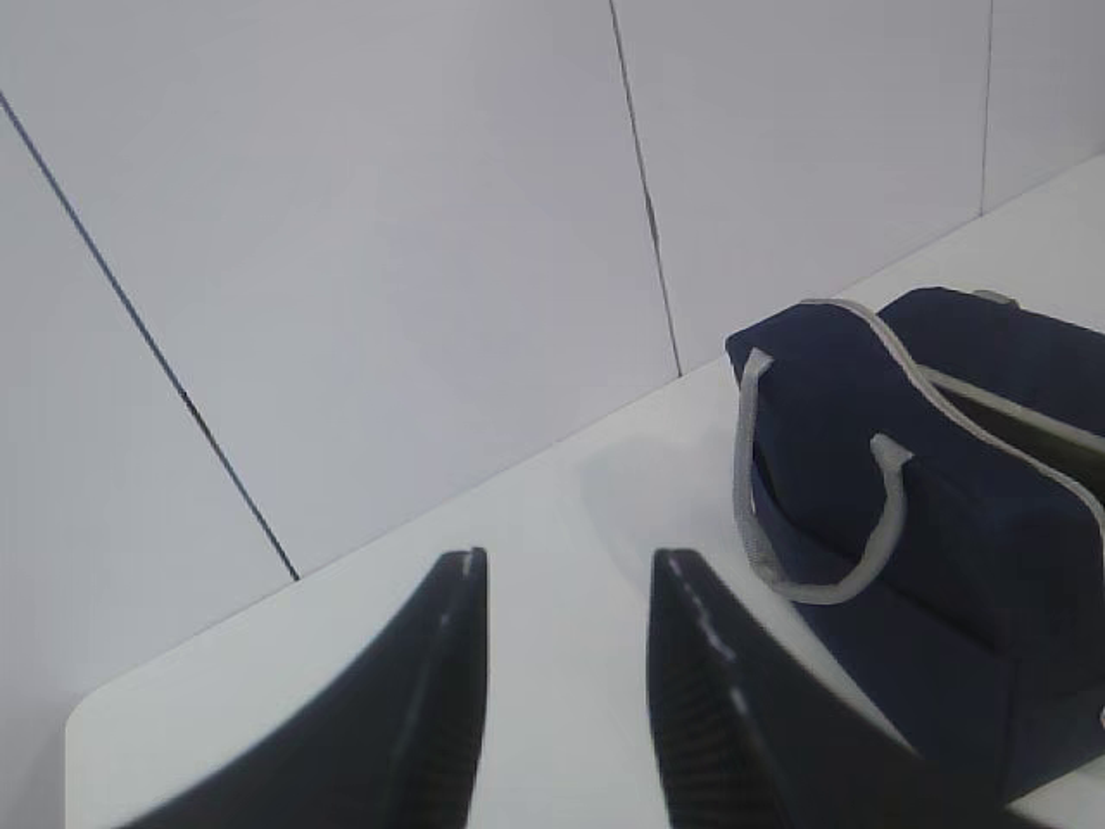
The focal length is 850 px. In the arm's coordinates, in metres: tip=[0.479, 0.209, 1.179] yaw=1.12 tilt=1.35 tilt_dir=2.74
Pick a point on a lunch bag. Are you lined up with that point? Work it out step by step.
Lunch bag: at (967, 501)
Going straight down, the gripper lands: below the image
Offset right in the image ≈ 0.135 m
Offset up in the image ≈ 0.190 m
Image right, in the arm's axes = (cos(yaw), sin(yaw)) = (cos(1.12), sin(1.12)) = (0.436, 0.900)
Image up, in the arm's axes = (-sin(yaw), cos(yaw)) = (-0.900, 0.436)
Move = offset right · image right + offset up · image up = 0.135 · (0.436, 0.900) + 0.190 · (-0.900, 0.436) = (-0.112, 0.204) m
New position = tip + move = (0.479, 0.209) + (-0.112, 0.204) = (0.367, 0.413) m
Length of the move = √((-0.112)² + 0.204²) = 0.233 m
Lined up (within 0.02 m)? 0.233 ≥ 0.02, so no
